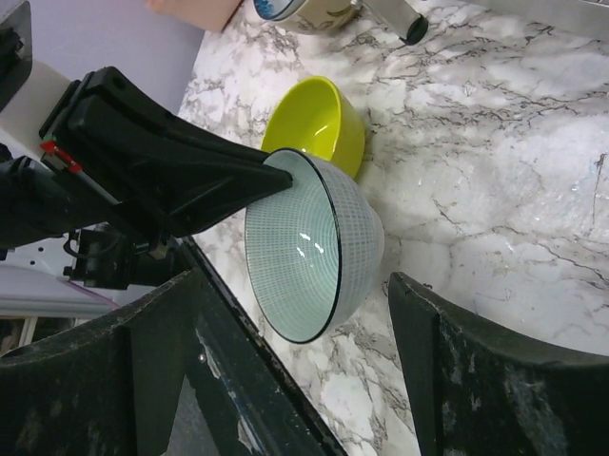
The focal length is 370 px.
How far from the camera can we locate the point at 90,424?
0.07 m

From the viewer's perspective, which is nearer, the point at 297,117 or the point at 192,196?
the point at 192,196

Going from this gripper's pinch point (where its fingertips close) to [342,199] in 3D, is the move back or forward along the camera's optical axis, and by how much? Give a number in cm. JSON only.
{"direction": "forward", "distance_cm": 3.0}

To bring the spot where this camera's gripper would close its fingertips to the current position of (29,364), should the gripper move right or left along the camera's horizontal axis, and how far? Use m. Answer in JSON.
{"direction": "left", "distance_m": 0.041}

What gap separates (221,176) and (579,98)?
207 mm

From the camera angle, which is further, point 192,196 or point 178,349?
point 192,196

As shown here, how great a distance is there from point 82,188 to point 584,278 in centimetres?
26.5

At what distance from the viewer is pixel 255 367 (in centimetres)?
38.2

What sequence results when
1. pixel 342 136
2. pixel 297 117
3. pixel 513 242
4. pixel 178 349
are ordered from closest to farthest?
pixel 178 349, pixel 513 242, pixel 342 136, pixel 297 117

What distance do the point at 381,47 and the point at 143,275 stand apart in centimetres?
44.2

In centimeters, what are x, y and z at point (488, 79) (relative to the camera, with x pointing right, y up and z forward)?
(12.1, 10.1, 24.6)

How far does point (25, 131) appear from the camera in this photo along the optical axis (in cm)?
17.8

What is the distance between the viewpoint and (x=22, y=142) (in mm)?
176

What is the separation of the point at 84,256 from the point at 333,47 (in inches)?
15.54

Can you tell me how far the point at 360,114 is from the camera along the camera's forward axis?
0.34m

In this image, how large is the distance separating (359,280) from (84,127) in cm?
15.3

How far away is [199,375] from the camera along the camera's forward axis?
469 mm

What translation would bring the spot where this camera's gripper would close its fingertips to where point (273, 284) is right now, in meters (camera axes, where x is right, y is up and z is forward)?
(-0.017, -0.017, 0.103)

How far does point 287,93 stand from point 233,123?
22.7cm

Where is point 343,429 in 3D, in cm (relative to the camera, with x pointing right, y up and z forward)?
(2.7, -15.4, 28.5)

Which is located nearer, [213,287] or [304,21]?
[304,21]

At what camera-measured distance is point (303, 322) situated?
0.22m

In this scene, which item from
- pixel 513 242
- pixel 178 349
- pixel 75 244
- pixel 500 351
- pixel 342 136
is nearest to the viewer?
pixel 500 351

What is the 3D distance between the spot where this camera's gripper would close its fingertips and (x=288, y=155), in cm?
9.3

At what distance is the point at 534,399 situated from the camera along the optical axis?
53 millimetres

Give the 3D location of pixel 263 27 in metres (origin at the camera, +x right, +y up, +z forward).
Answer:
(-0.062, 0.286, 0.520)

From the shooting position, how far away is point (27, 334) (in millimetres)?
2120
